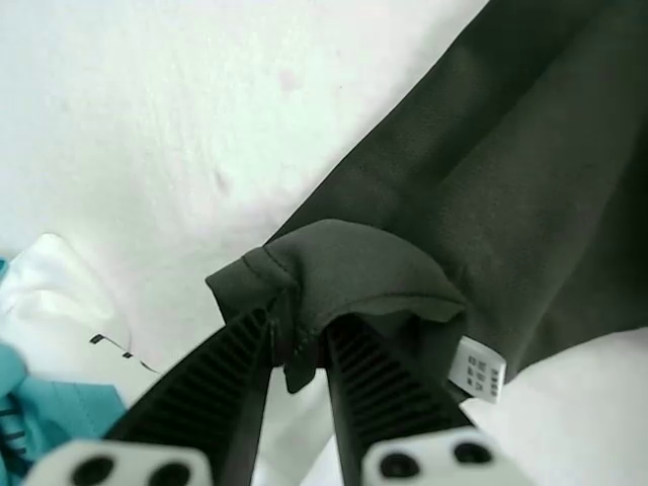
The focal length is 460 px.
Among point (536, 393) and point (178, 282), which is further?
point (178, 282)

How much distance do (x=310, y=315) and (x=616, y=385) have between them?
0.108 metres

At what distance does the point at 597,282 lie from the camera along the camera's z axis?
0.473ft

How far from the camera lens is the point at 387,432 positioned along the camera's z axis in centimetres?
8.4

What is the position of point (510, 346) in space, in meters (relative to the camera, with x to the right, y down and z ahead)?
(0.058, 0.032, 0.143)

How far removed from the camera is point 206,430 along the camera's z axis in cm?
8.5

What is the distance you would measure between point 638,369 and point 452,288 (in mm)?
69

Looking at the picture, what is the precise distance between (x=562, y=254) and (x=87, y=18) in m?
0.232

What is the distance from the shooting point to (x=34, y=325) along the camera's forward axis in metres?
0.174

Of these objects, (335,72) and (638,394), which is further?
(335,72)

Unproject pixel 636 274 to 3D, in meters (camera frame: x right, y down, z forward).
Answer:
(0.096, 0.010, 0.141)

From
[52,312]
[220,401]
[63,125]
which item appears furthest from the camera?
[63,125]

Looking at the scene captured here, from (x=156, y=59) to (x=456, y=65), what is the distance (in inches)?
5.19

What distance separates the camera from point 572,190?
0.471ft

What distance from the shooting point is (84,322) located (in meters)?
0.185

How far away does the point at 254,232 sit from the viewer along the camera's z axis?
18.9 cm

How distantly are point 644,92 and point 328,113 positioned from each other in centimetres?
10.6

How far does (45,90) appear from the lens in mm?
225

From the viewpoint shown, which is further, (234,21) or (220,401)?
(234,21)

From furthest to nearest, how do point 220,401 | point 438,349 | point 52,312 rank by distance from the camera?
1. point 52,312
2. point 438,349
3. point 220,401

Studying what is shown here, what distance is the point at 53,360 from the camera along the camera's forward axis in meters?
0.168

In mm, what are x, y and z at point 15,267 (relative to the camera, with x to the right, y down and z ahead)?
(-134, 11, 200)
